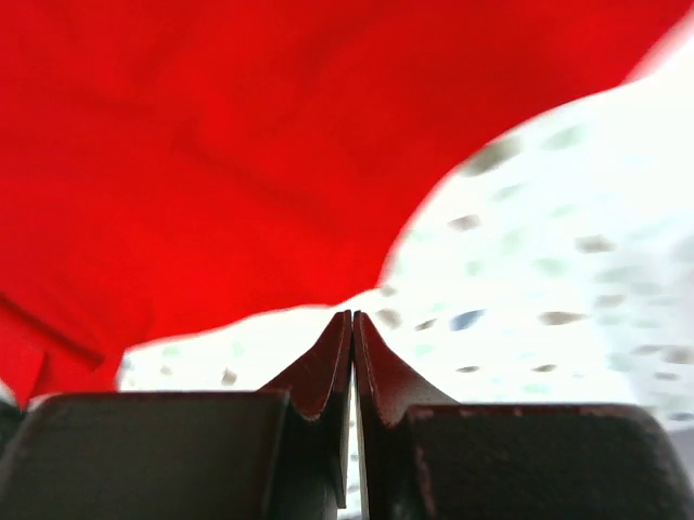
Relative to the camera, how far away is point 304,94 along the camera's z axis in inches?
6.49

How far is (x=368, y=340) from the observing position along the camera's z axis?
10.9cm

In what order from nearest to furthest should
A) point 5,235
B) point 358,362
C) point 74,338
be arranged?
point 358,362
point 5,235
point 74,338

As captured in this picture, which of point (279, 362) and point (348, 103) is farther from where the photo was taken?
point (279, 362)

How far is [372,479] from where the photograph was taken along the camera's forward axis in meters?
0.060

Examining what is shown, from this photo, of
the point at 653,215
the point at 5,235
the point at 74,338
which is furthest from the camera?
the point at 74,338

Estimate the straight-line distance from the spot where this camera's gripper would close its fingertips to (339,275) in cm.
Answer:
8.1

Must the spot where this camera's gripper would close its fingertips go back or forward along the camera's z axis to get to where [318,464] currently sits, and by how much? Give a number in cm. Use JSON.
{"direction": "back", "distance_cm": 9.5}

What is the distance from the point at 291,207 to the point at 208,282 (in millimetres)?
72

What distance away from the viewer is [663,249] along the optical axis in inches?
8.19

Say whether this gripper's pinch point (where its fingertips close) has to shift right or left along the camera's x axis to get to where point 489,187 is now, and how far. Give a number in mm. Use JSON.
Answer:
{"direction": "right", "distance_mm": 61}

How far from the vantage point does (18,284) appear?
24.4 centimetres

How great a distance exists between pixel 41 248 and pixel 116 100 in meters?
0.106

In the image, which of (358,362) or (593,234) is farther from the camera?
(593,234)

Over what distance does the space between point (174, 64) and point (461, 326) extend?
0.644 ft

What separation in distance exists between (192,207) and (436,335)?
0.156 meters

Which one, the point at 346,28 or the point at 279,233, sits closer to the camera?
the point at 346,28

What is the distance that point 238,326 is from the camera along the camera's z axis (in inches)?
10.36

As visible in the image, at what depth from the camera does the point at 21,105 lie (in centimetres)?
17.1

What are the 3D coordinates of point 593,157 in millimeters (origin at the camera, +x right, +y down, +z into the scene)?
(100, -46, 178)

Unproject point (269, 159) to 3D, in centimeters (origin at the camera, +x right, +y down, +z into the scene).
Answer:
(-3.7, -4.6, 18.4)

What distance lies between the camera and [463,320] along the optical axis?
249 millimetres

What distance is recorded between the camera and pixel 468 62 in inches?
6.09

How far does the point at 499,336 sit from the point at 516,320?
17 mm

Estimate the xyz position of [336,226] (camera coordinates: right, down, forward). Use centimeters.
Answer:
(-0.9, -1.9, 20.8)

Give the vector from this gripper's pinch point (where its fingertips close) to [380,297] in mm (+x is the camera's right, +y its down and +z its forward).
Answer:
(15, -1, 90)

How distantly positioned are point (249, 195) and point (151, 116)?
5.1cm
